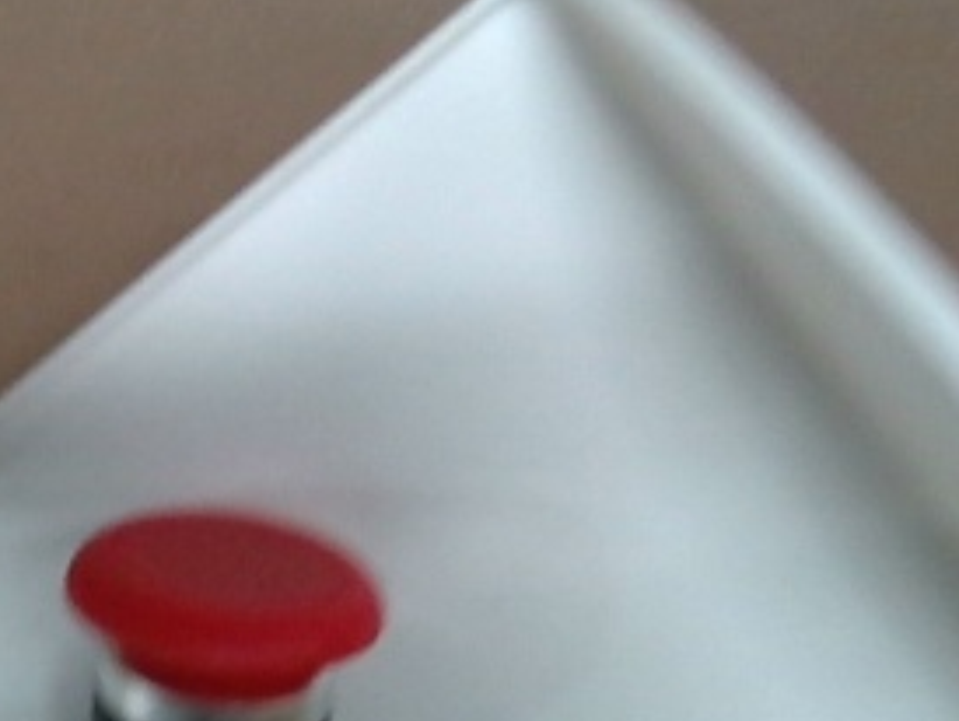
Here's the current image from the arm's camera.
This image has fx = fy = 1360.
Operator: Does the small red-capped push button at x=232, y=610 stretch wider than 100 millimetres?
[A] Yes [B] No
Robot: B
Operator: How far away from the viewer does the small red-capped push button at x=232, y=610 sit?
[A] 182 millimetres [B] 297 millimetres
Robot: A
